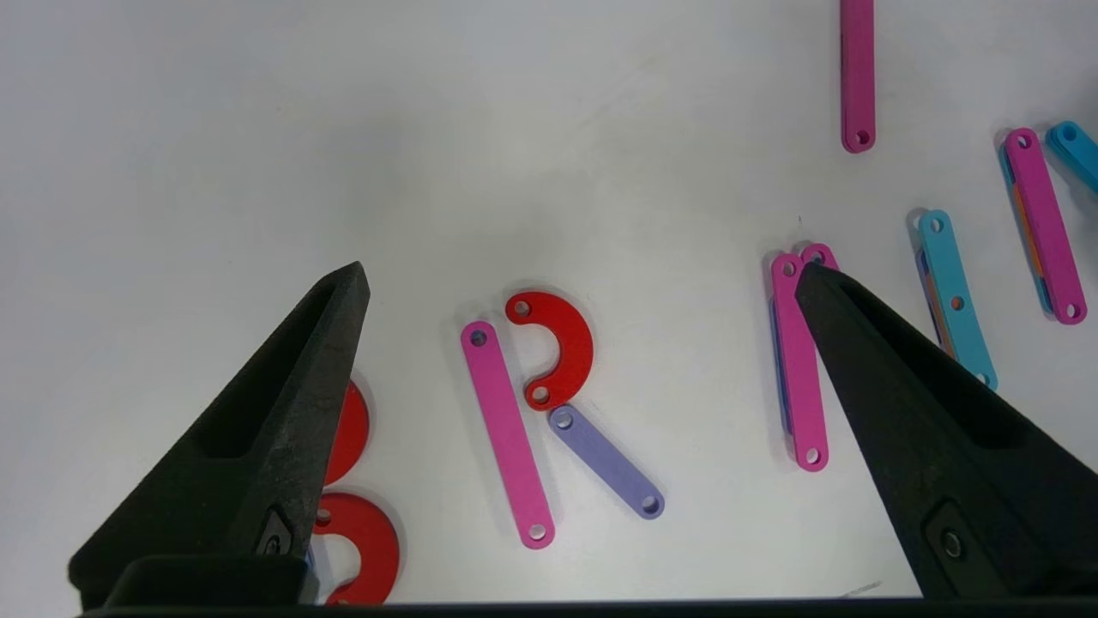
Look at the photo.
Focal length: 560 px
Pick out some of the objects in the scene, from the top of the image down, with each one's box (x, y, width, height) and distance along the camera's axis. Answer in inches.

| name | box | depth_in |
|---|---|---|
| magenta plastic strip | [840, 0, 36, 154] | 13.5 |
| magenta plastic strip | [1004, 128, 83, 196] | 13.8 |
| light blue plastic strip | [919, 209, 79, 181] | 13.4 |
| magenta plastic strip | [771, 244, 67, 228] | 12.9 |
| red curved plastic piece | [505, 291, 89, 119] | 12.5 |
| magenta plastic strip | [462, 321, 93, 228] | 12.2 |
| red curved plastic piece | [323, 382, 46, 104] | 12.0 |
| purple plastic strip | [548, 404, 116, 115] | 12.6 |
| red curved plastic piece | [314, 493, 86, 112] | 11.9 |

